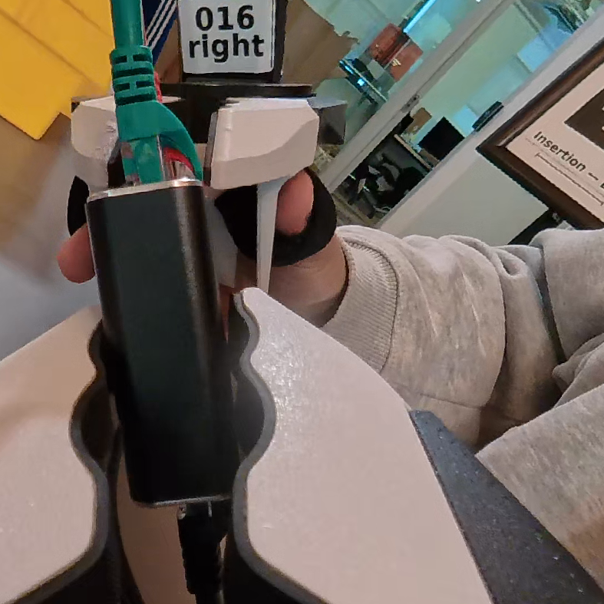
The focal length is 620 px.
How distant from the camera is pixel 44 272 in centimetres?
26.8

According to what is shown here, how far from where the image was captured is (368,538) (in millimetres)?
75

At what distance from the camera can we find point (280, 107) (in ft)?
0.593

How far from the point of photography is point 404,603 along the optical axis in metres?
0.068

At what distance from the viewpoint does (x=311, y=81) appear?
4.594m
